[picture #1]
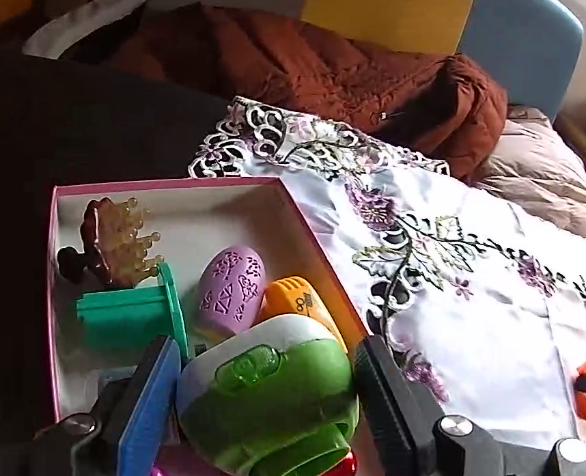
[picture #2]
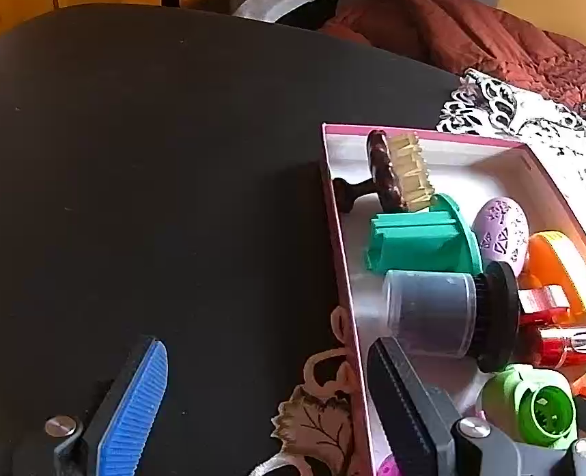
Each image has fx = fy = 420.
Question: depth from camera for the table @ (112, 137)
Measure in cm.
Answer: 33.2

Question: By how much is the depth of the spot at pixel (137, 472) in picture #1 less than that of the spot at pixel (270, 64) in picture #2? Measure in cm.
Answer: 37.1

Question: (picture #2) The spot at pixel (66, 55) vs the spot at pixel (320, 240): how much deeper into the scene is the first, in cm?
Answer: 17.9

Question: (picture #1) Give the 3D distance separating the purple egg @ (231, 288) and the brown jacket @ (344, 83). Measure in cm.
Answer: 59.3

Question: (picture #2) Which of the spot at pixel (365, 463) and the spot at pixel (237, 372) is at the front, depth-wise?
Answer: spot at pixel (365, 463)

